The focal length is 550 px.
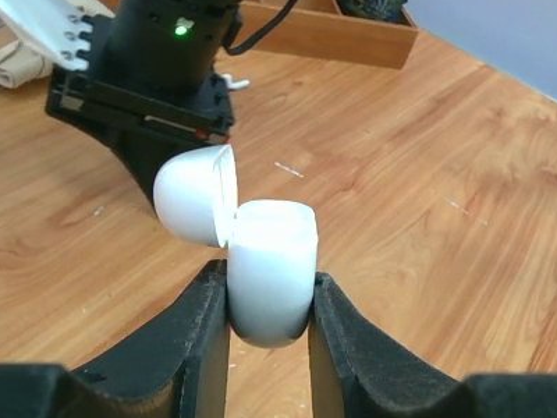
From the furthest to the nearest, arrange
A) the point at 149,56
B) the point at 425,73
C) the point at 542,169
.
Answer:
the point at 425,73
the point at 542,169
the point at 149,56

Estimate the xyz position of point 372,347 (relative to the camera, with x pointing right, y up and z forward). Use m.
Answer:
(0.015, -0.023, 0.089)

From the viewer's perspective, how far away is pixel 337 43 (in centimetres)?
58.3

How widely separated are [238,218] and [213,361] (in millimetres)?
34

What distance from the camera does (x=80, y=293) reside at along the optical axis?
321 mm

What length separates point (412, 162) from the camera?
497 millimetres

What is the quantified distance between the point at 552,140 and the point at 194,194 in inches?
22.46

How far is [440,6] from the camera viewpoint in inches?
30.86

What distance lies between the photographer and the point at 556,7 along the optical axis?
0.696 meters

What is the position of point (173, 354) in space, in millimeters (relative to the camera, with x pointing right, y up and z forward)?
(-16, -23, 85)

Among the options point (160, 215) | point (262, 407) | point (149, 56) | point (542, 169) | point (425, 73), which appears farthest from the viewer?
point (425, 73)

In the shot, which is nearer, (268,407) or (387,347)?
(387,347)

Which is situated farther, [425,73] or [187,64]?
[425,73]

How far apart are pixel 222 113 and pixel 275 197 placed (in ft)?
0.420

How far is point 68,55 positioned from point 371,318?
24.1cm

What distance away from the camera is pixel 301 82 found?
548 millimetres

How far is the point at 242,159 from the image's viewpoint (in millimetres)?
444

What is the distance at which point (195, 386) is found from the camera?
81 mm

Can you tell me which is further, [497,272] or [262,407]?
[497,272]

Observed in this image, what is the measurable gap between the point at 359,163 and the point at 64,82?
273 mm

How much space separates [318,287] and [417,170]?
386mm

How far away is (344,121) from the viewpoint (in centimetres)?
51.8

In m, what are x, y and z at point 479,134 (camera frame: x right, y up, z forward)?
(0.206, 0.076, 0.560)
